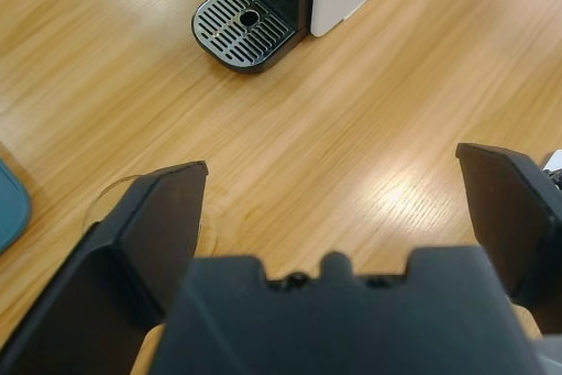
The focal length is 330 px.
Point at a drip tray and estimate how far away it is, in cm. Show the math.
Location: (234, 26)
Edge pixels: (205, 2), (275, 60)
Span in the image = sqrt((275 - 205)^2 + (60 - 2)^2) = 91 px
Physical span ≈ 8.7 cm
Distance from the camera = focal length * physical span / span in the image = 330 * 8.7 / 91 = 31.5 cm
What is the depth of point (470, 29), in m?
0.382
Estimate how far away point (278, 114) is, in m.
0.328
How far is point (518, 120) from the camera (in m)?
0.362
